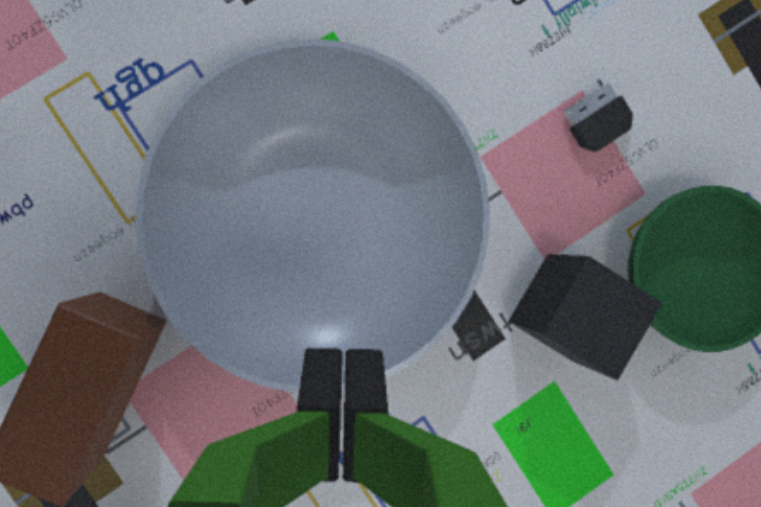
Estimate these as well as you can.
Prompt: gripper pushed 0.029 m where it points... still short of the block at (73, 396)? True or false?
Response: true

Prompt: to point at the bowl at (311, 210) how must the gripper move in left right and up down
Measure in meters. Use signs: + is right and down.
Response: [-0.018, -0.011]

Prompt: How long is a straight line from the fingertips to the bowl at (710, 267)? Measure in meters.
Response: 0.242

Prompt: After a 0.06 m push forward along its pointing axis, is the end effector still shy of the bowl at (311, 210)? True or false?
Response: true

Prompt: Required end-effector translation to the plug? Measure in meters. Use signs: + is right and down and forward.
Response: [+0.130, -0.053, +0.157]

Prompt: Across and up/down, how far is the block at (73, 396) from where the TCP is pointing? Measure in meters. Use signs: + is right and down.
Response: [-0.108, +0.041]

